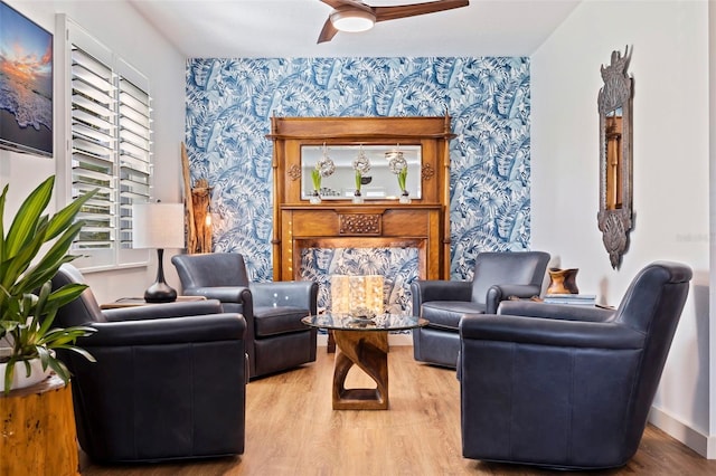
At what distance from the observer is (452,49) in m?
5.87

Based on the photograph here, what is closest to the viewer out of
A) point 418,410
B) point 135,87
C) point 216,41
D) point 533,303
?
point 533,303

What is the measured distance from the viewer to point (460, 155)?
6102 millimetres

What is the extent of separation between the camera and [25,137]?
3.02 metres

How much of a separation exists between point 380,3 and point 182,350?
3.00 metres

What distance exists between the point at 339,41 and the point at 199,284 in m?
2.42

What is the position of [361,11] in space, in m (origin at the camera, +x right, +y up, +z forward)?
(0.02, 1.21, 3.40)

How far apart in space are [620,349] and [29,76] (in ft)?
9.73

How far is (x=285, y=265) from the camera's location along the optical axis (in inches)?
231

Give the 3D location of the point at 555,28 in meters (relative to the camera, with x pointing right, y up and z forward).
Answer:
(1.65, 1.75, 5.29)

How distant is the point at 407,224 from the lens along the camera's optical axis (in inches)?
231

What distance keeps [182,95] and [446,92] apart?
8.25 feet

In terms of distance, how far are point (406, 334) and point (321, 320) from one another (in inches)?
94.0

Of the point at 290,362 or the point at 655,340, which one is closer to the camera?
the point at 655,340

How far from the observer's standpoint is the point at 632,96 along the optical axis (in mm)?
3871

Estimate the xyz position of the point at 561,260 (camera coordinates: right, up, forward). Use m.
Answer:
(1.68, -0.19, 5.25)

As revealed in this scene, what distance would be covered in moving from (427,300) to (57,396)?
3374 mm

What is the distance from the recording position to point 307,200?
6.03 metres

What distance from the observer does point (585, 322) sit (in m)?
2.80

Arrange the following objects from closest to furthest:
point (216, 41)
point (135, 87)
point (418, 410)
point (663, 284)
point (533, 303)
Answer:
point (663, 284), point (533, 303), point (418, 410), point (135, 87), point (216, 41)

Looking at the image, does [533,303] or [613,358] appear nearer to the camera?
[613,358]

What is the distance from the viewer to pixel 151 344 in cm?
270

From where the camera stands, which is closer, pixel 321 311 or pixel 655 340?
pixel 655 340
